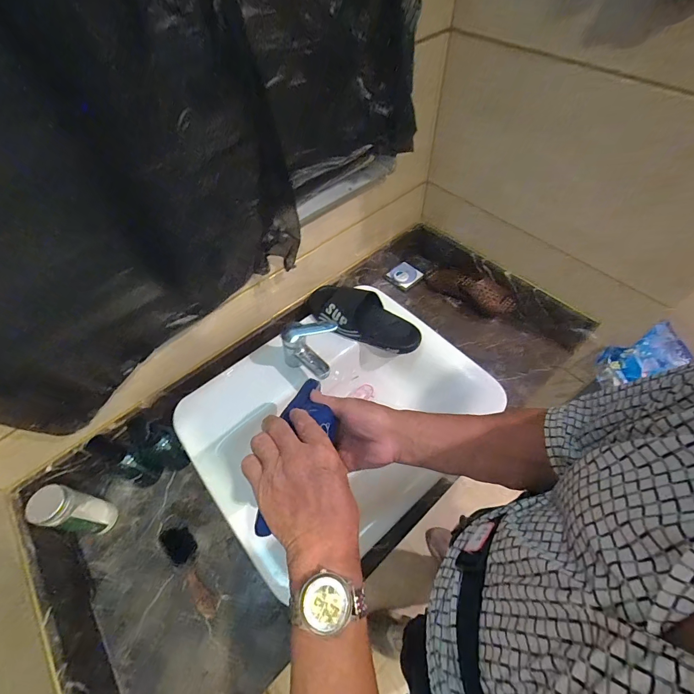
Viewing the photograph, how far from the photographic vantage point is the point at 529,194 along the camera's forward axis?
0.761 m

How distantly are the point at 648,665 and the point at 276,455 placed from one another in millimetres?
277

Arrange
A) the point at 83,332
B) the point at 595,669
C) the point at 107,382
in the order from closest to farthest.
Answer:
the point at 595,669
the point at 83,332
the point at 107,382

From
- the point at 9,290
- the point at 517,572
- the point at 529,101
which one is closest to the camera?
the point at 517,572

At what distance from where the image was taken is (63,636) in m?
0.518

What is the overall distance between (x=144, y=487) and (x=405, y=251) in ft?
2.858

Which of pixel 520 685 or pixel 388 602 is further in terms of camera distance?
pixel 388 602

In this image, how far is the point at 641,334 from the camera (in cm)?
74.5

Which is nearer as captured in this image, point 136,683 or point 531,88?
point 136,683

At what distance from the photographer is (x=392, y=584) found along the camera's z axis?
3.920ft

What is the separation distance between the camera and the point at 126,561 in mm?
647

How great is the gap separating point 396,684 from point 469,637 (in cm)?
109.0

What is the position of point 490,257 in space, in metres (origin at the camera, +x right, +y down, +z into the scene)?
(0.378, -0.235, 0.929)

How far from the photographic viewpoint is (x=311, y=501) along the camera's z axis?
0.317 metres

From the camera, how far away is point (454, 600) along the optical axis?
1.104 feet

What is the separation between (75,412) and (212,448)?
8.74 inches

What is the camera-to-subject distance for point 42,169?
0.391 meters

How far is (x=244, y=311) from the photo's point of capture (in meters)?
0.777

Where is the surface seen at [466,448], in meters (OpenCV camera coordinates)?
(0.145, 0.122, 0.426)

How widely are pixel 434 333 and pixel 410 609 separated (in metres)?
0.953

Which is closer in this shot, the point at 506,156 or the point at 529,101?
the point at 529,101

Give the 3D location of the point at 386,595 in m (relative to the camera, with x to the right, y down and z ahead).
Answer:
(0.130, 0.826, 1.171)

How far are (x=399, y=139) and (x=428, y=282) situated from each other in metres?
0.436
